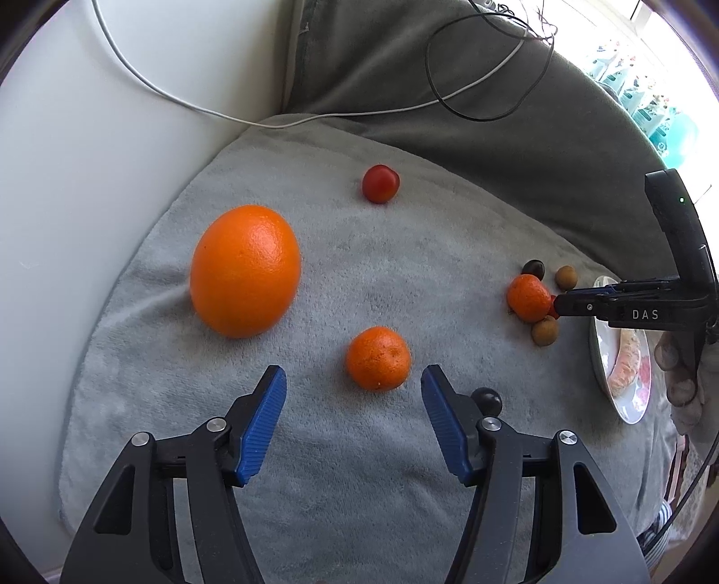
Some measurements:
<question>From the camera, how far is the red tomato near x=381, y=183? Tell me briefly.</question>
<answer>Somewhere near 0.211 meters.</answer>
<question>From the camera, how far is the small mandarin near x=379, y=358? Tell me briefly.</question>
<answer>Somewhere near 0.141 meters.</answer>
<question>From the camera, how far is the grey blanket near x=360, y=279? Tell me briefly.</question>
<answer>Somewhere near 0.191 meters.</answer>
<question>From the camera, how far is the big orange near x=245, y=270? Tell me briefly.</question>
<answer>Somewhere near 0.121 meters.</answer>
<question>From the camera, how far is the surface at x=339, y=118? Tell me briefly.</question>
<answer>Somewhere near 0.274 meters.</answer>
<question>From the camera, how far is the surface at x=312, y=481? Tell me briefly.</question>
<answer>Somewhere near 0.128 meters.</answer>
